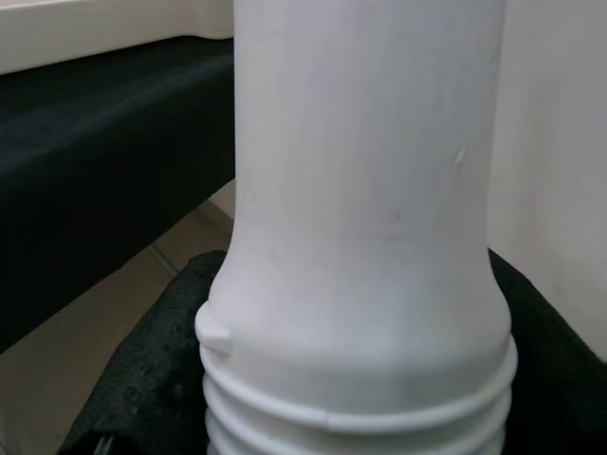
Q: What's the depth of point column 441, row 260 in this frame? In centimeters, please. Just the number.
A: 6
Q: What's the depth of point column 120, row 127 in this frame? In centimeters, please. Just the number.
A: 21
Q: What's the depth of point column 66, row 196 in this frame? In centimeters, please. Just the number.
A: 19
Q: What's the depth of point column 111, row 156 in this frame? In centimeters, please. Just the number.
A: 21
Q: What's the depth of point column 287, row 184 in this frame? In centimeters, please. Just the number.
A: 6
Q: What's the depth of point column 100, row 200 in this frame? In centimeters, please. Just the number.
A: 20
